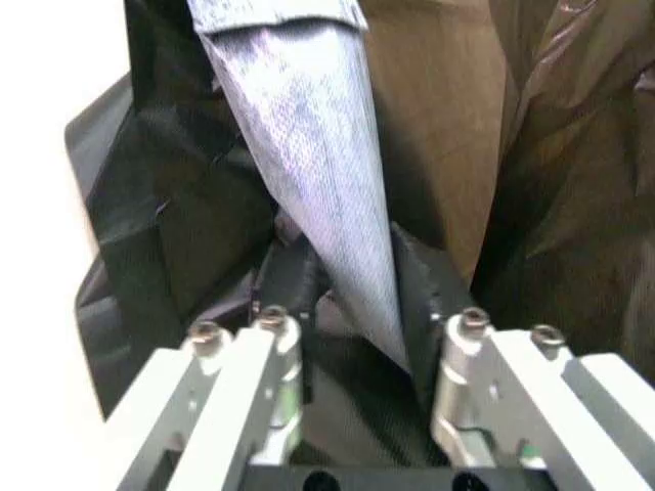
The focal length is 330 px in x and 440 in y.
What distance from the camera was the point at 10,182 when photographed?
0.17m

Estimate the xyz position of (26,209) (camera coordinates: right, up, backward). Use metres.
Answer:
(-0.162, 0.016, -0.175)

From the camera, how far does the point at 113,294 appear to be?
0.18 m

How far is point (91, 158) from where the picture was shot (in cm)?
17.5

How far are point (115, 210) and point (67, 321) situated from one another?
0.06 m

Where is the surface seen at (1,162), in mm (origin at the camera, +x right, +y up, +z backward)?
(-168, 34, -167)

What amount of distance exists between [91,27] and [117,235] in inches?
3.68

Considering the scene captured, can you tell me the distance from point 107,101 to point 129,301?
0.273 feet

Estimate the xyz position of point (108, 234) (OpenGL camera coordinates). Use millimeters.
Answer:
(-119, 6, -178)

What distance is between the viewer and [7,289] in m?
0.17

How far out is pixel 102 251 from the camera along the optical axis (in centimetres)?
17.7

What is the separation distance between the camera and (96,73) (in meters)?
0.19

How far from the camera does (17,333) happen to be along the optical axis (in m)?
0.18

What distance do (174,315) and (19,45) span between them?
0.13m

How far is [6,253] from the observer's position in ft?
0.56

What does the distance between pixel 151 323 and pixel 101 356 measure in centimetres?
3.3

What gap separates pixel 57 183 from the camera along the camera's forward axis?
0.18 m

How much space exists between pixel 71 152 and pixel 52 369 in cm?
9.5
